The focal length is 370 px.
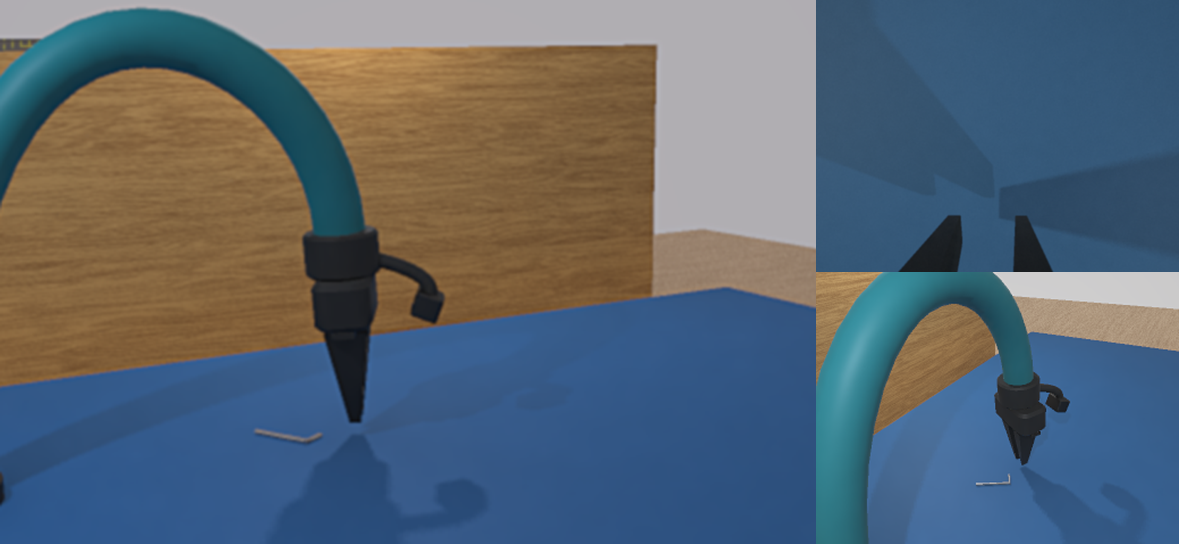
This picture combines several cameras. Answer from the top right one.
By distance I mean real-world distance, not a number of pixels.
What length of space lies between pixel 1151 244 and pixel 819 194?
0.390ft

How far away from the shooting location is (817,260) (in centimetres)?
14.3

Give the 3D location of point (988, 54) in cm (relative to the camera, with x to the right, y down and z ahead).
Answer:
(-0.2, -2.4, 11.2)

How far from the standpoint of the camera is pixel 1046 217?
128 mm

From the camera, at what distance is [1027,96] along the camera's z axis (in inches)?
4.54

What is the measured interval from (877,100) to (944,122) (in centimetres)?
2.2

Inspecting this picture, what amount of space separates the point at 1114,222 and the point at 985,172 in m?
0.048

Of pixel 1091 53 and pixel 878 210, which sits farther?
pixel 878 210

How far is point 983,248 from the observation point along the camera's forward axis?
0.135 meters

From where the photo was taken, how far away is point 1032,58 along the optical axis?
0.366 feet

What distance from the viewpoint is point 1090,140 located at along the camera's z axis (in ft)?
0.387

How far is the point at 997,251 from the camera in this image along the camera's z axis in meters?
0.135

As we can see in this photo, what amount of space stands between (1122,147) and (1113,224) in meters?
0.028

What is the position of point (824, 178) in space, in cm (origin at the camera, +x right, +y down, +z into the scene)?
(-6.0, 1.5, 13.1)

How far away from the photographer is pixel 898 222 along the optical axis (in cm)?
13.4

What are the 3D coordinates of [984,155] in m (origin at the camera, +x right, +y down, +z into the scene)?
(-0.004, 0.007, 0.123)

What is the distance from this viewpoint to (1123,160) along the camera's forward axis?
119mm

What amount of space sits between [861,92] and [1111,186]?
8.6 centimetres
